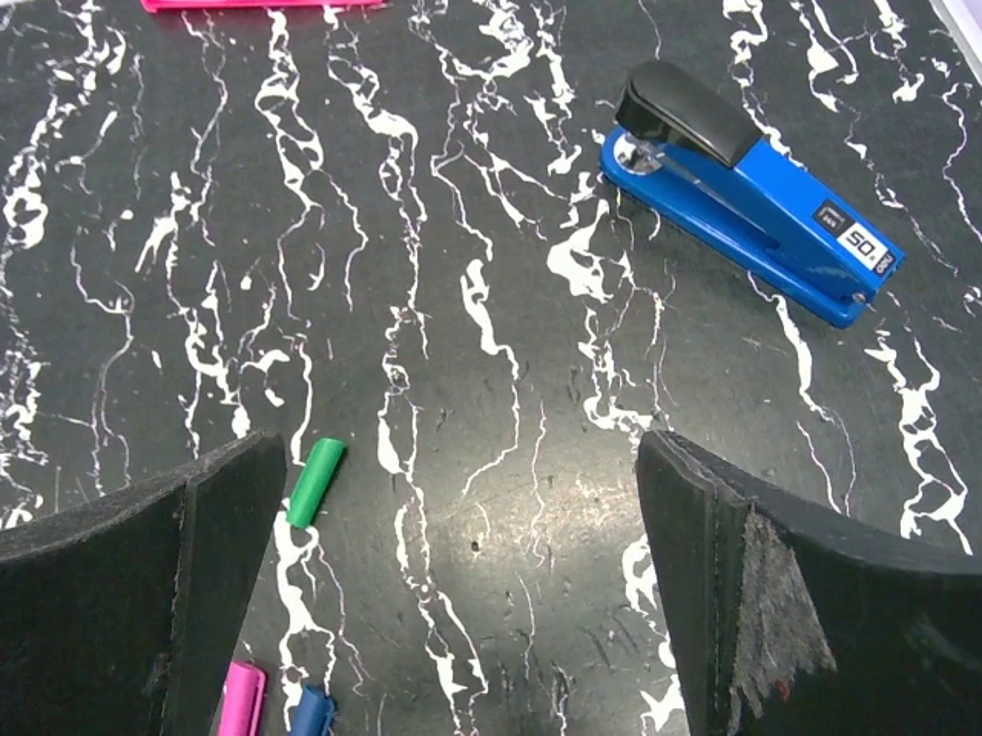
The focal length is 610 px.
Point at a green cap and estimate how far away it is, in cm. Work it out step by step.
Position in the image: (326, 453)
Endpoints: (293, 525), (333, 439)
Size in pixels = sqrt((333 - 293)^2 + (525 - 439)^2) = 95 px
True size: about 4.1 cm
Depth = focal length * true size / size in pixels = 610 * 4.1 / 95 = 26.3 cm
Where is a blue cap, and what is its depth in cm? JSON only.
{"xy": [315, 712], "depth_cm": 23.9}
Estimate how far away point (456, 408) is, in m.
0.286
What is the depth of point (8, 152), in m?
0.362
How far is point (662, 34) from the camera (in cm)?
34.9
